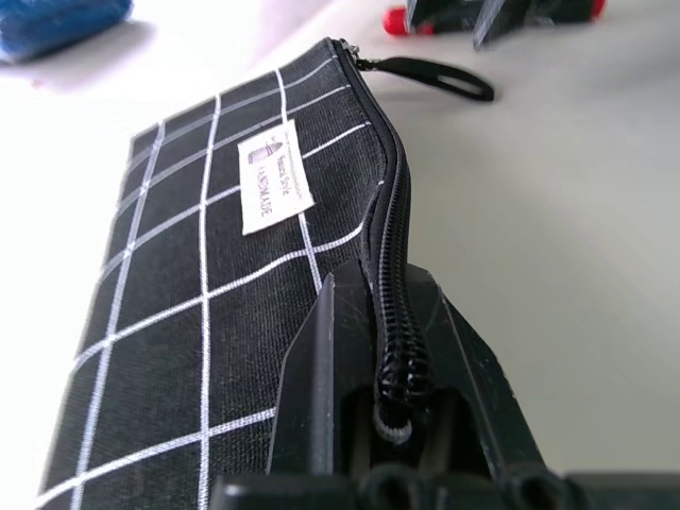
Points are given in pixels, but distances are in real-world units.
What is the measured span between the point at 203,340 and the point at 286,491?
0.246ft

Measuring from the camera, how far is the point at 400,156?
0.396 ft

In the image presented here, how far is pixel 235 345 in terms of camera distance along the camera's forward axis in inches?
4.34

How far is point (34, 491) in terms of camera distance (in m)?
0.12

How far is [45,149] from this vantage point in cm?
26.5

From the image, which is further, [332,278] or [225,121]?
[225,121]

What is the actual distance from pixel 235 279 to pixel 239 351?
0.076ft

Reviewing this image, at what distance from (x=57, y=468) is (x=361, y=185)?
0.11 meters

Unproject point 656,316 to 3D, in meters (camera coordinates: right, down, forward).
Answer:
(0.086, 0.018, 0.115)

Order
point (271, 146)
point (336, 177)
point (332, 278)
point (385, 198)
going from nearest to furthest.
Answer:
1. point (332, 278)
2. point (385, 198)
3. point (336, 177)
4. point (271, 146)

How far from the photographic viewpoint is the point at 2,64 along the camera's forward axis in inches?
15.56

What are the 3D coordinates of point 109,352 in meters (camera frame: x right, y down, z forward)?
(-0.070, 0.030, 0.125)

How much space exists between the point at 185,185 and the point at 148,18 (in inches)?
14.42

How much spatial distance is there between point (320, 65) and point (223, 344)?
0.14m

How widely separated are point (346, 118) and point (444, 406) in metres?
0.11

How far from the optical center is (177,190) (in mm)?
165

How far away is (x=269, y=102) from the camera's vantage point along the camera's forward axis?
0.19 meters

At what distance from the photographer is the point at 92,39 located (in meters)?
0.41

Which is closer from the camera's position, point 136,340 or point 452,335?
point 452,335

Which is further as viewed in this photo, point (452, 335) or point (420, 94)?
point (420, 94)

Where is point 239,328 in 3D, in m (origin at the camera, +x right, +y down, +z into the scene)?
(-0.028, 0.020, 0.113)

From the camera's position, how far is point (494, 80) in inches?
8.33

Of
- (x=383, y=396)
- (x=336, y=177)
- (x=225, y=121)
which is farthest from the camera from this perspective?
(x=225, y=121)
